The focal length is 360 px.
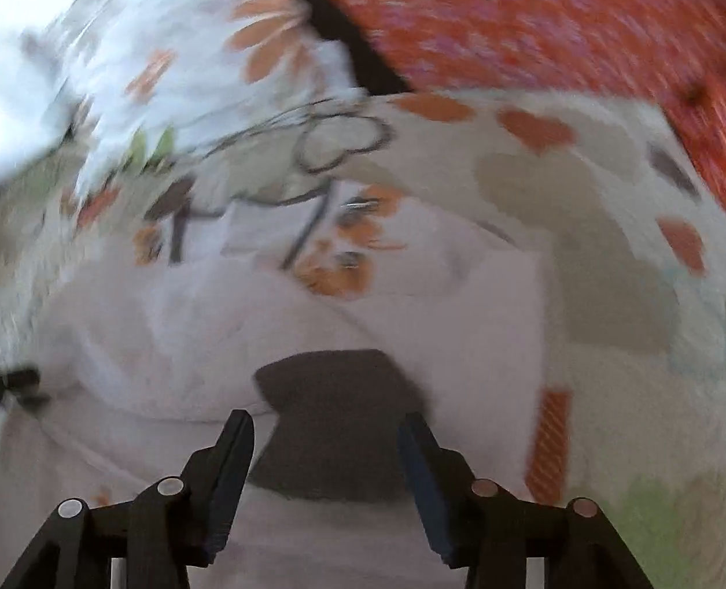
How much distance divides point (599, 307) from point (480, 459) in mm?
132

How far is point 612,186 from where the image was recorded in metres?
0.252

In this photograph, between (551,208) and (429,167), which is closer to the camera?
(551,208)

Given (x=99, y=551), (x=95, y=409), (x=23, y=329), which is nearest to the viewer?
(x=99, y=551)

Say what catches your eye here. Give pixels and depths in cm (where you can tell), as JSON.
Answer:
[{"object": "floral pillow", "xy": [192, 53], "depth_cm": 30.6}, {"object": "red dotted fabric", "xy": [533, 13]}]

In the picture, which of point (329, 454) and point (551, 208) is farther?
point (551, 208)

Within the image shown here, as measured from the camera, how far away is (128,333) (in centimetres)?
24.0

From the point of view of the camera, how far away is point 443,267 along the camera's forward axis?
21.8 centimetres

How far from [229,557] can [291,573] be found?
3.5 cm

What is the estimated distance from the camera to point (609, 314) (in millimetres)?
195

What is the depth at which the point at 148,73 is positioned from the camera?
1.051ft

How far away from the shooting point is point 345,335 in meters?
0.186

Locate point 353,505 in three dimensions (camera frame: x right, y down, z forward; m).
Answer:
(-0.002, 0.094, 0.139)

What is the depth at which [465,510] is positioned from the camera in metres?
0.069

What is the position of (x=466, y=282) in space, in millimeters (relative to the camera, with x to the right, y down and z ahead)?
(62, -8, 209)

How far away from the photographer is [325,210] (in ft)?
0.870

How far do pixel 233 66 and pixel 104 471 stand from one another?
1.333 ft

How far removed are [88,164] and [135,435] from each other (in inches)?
17.58
